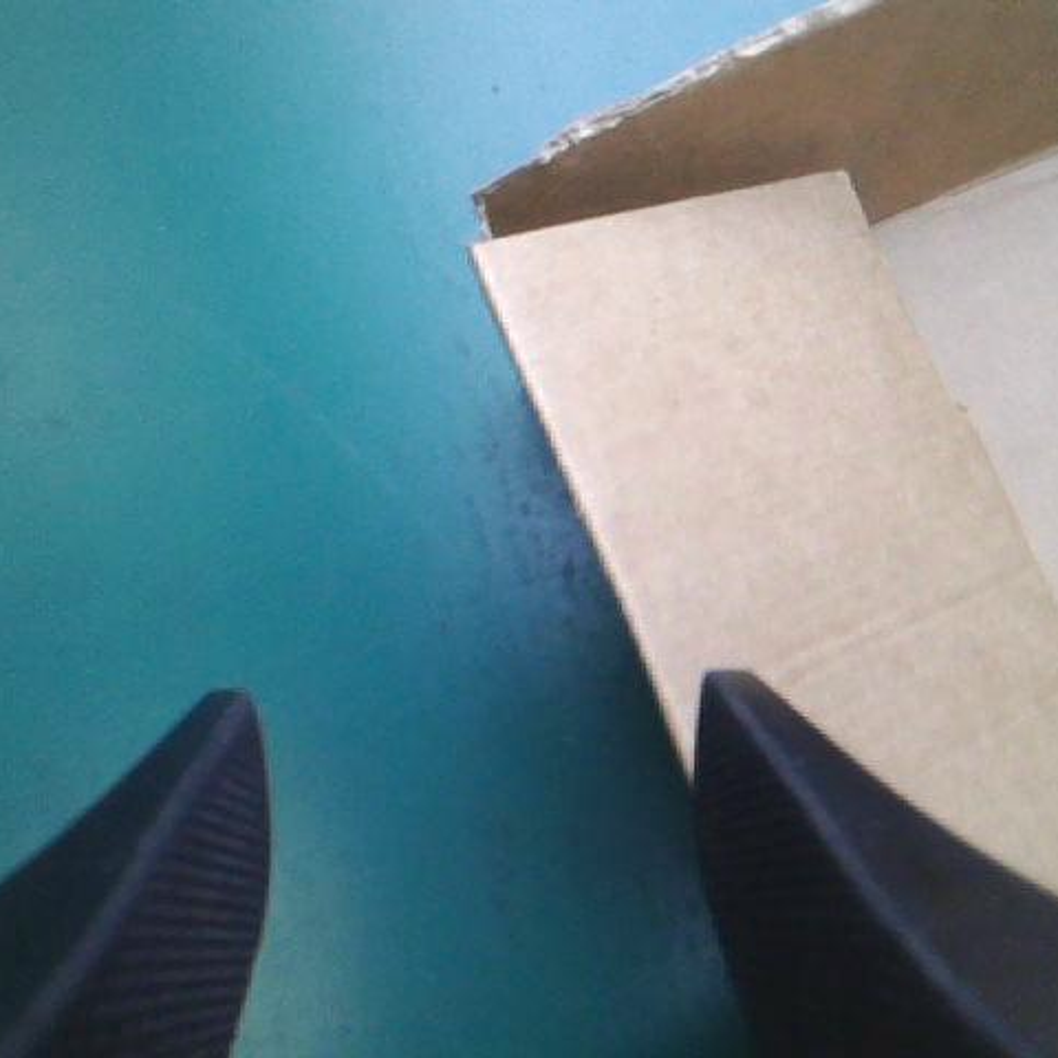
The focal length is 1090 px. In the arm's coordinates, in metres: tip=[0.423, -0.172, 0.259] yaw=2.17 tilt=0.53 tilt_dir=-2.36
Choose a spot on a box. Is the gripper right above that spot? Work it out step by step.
Box: pixel (955, 155)
Where the gripper would land: (545, 689)
Error right in the image ≈ 0.106 m
Error up in the image ≈ 0.126 m
Image right, in the arm's axes = (cos(yaw), sin(yaw)) = (cos(2.17), sin(2.17)) = (-0.564, 0.826)
Image up, in the arm's axes = (-sin(yaw), cos(yaw)) = (-0.826, -0.564)
Move = error right · image right + error up · image up = 0.106 · (-0.564, 0.826) + 0.126 · (-0.826, -0.564) = (-0.164, 0.016) m
Goal = tip + move = (0.423, -0.172) + (-0.164, 0.016) = (0.259, -0.156) m
Distance to move = √((-0.164)² + 0.016²) = 0.165 m
Lined up (within 0.02 m)? 0.165 ≥ 0.02, so no
